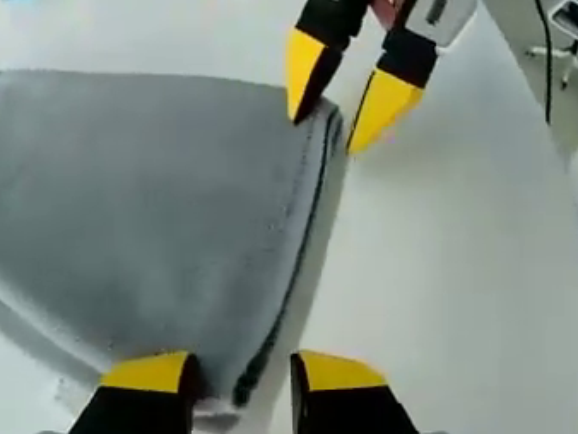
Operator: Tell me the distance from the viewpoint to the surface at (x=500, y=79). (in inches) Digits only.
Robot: 10.3
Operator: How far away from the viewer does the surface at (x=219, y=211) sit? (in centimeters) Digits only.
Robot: 15.7
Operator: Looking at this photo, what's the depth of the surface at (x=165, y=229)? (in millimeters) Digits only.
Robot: 149
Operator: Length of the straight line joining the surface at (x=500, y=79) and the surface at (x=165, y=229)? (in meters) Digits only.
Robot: 0.292
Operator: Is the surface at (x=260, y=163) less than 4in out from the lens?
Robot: no
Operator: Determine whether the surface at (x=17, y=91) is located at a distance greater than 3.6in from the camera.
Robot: yes
